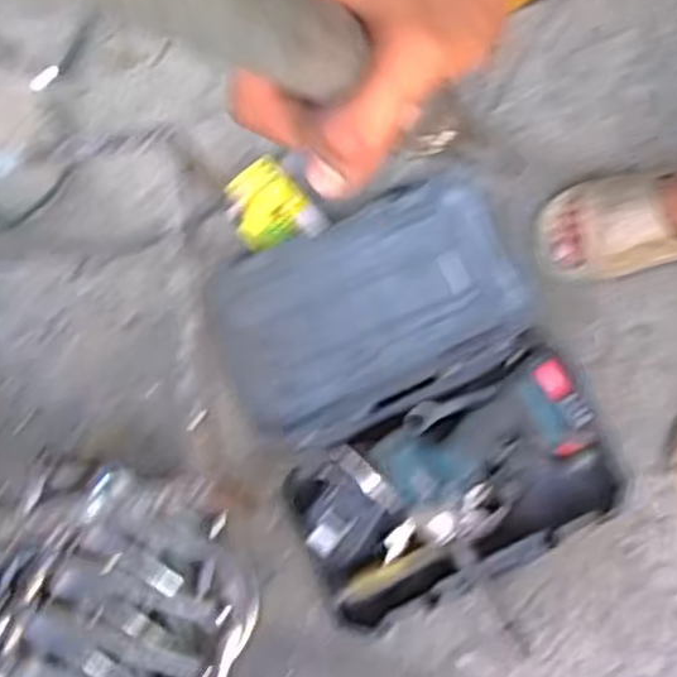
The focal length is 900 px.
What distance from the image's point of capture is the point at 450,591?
39.75 inches

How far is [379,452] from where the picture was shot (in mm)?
1014

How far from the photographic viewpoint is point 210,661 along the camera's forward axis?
0.958 metres

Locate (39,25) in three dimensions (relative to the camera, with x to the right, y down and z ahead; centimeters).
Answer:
(-41.7, -43.9, 126.1)

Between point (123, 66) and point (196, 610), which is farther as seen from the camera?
point (123, 66)

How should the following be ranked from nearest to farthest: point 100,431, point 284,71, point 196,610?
point 284,71 < point 196,610 < point 100,431

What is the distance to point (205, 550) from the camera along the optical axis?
1005mm

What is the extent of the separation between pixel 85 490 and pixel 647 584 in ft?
2.201

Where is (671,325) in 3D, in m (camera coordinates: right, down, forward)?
(0.424, -0.018, 1.130)

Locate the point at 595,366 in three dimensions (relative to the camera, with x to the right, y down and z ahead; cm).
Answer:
(32.0, 3.4, 111.3)

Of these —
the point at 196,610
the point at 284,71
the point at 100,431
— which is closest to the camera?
the point at 284,71

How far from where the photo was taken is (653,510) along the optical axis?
3.553ft

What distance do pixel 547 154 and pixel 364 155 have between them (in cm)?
91.9

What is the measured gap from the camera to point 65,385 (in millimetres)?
1152

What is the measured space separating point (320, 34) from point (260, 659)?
0.914 metres

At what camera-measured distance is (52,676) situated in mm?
973

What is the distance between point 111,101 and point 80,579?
2.042ft

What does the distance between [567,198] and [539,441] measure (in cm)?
31.9

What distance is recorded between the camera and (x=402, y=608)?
1013mm

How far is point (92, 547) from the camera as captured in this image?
1025 mm

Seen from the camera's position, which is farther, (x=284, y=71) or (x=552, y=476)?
(x=552, y=476)

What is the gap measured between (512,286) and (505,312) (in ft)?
0.122
